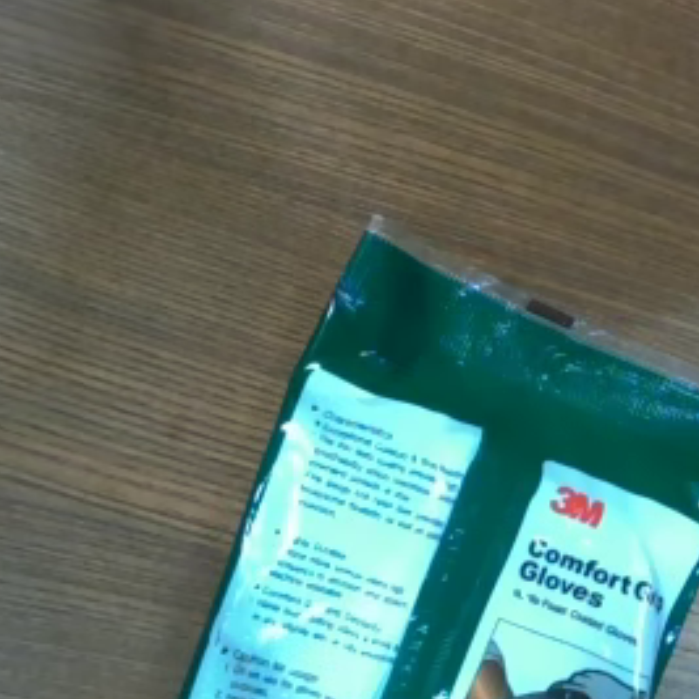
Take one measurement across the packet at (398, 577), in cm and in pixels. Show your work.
True size ≈ 13.0 cm
Opposite edges: (243, 522), (662, 671)
Apparent size = sqrt((662 - 243)^2 + (671 - 522)^2) = 445 px
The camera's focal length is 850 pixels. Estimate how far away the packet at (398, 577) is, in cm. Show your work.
Depth = focal length * true size / apparent size = 850 * 13.0 / 445 = 24.8 cm
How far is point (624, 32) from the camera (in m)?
0.272
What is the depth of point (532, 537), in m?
0.238
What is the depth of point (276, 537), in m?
0.226
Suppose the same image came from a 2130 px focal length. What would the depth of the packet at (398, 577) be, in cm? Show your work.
Depth = focal length * true size / apparent size = 2130 * 13.0 / 445 = 62.2 cm
